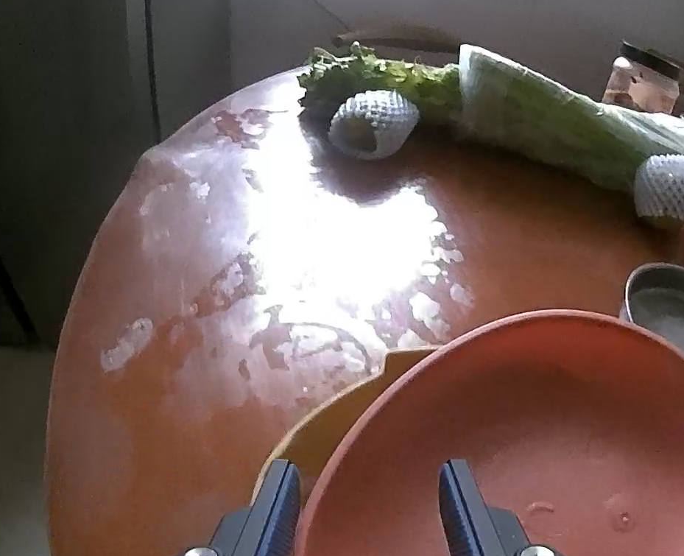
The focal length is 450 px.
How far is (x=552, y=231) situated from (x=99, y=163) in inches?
30.19

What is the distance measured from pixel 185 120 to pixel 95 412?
909mm

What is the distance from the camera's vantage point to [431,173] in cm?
33.4

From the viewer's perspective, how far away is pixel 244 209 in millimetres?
275

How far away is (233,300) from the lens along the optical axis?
213 millimetres

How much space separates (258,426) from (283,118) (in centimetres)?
31.4

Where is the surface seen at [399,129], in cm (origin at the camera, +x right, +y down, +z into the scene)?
(4.1, -11.2, 32.3)

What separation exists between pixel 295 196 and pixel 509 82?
199 millimetres

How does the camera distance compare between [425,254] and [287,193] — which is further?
[287,193]

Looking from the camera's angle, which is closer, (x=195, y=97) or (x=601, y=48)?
(x=195, y=97)

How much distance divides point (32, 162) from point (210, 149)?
2.109ft

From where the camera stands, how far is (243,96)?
17.88 inches

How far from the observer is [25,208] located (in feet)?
2.584

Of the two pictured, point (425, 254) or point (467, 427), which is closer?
point (467, 427)

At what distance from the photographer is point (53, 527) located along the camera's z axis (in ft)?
0.392

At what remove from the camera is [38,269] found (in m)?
0.894

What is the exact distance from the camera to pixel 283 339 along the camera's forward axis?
196 millimetres

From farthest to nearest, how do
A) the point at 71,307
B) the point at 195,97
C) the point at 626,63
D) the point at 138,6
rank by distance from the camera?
the point at 195,97 → the point at 138,6 → the point at 626,63 → the point at 71,307

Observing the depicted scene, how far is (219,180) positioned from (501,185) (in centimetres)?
21.0

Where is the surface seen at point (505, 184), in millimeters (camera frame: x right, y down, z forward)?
(126, -77, 336)

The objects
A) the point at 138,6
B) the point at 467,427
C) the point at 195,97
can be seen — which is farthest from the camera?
the point at 195,97

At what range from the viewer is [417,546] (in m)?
0.109

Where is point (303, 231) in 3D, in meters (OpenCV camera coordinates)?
(-0.022, -0.027, 0.260)
